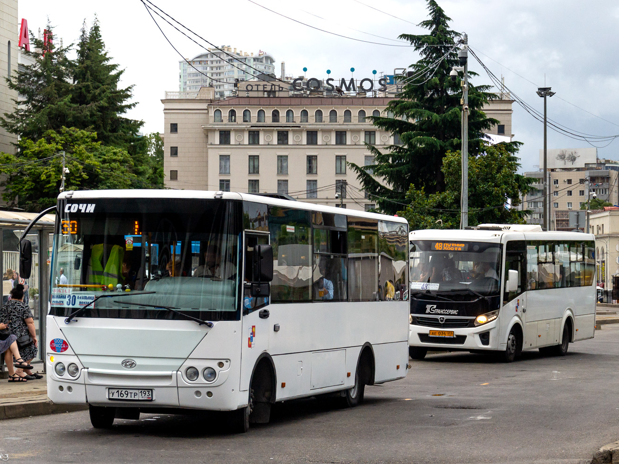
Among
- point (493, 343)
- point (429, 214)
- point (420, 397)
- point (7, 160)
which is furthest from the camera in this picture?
point (7, 160)

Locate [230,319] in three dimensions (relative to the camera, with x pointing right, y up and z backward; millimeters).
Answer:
(-848, -938, -9860)

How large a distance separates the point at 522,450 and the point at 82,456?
14.6 feet

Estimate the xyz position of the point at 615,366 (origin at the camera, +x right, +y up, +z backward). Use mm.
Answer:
(6995, -3074, -21056)

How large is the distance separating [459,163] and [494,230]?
1474cm

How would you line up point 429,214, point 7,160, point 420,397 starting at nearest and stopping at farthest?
point 420,397
point 429,214
point 7,160

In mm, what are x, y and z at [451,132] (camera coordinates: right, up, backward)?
(7209, 5044, -46749)

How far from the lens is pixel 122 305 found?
993 cm

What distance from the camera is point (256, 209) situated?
10.6 metres

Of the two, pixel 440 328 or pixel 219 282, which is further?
pixel 440 328

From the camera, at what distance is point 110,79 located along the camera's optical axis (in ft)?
237

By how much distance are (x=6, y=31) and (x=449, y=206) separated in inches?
1776

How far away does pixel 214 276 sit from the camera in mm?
9930

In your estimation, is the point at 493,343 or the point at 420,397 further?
the point at 493,343

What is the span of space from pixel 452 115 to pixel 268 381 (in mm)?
36327

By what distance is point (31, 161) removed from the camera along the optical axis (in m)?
64.4

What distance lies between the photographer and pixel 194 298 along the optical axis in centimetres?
985

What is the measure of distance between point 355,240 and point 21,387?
5542 mm

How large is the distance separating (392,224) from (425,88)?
3269cm

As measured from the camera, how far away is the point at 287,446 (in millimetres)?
9659

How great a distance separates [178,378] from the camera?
9751 mm

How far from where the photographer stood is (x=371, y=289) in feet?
46.5

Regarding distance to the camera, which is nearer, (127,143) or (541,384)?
(541,384)
